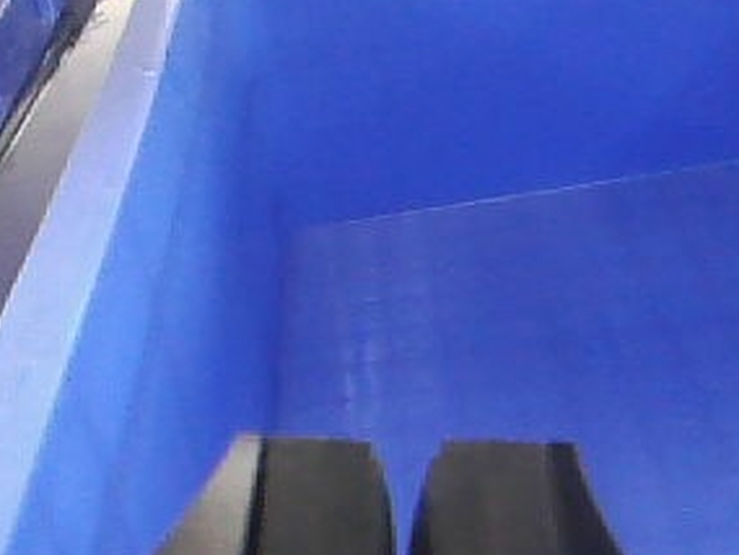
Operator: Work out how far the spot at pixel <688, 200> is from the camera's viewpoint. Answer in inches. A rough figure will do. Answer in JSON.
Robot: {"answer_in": 22}
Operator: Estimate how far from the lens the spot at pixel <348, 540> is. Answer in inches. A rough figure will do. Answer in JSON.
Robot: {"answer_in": 4}
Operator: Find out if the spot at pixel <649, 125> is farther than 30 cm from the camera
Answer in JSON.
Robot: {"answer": true}
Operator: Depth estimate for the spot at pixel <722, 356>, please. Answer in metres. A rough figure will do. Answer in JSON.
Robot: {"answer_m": 0.46}
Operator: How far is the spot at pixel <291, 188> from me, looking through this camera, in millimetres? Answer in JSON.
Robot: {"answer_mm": 577}
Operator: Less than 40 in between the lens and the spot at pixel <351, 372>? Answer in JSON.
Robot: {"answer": true}
